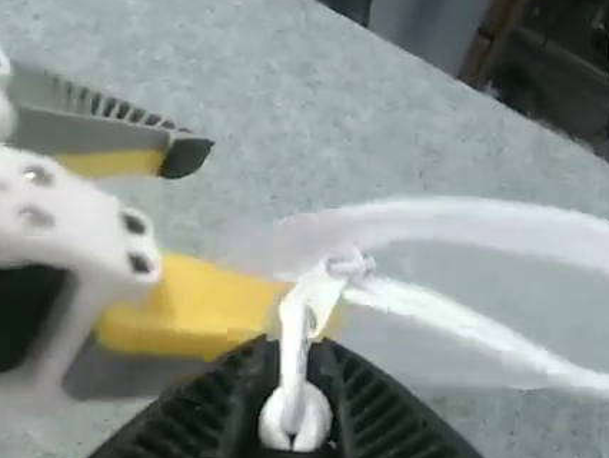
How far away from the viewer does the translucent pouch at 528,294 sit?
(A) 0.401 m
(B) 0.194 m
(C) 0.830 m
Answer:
(A)
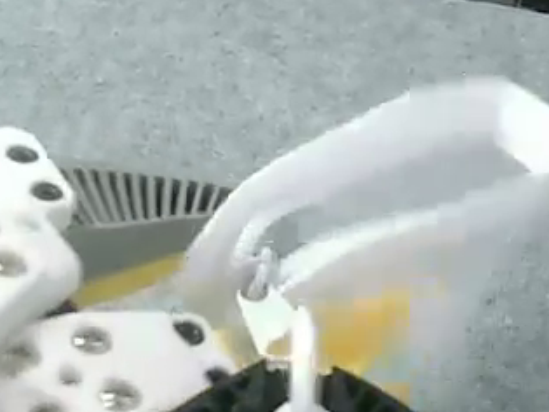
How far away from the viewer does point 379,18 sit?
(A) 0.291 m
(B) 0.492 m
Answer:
(B)
